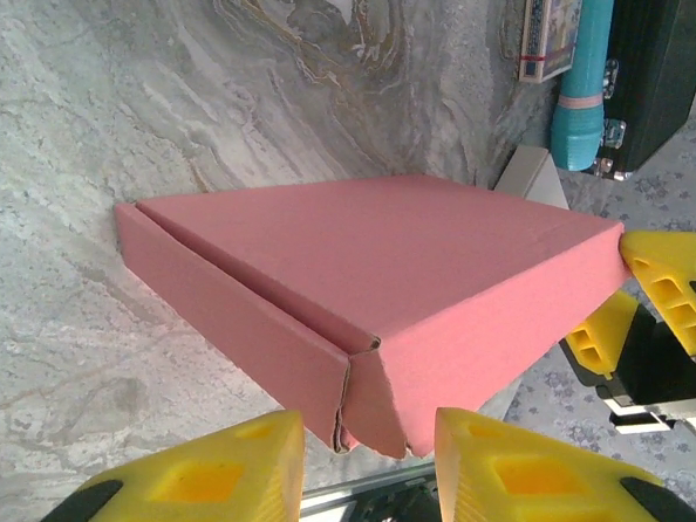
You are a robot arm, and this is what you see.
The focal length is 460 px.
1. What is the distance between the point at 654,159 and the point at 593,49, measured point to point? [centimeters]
43 cm
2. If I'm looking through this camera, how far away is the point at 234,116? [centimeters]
20 cm
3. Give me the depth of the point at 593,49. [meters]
0.37 m
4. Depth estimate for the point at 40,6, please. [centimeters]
14 cm
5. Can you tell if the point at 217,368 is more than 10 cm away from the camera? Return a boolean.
True
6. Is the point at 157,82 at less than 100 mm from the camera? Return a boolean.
False
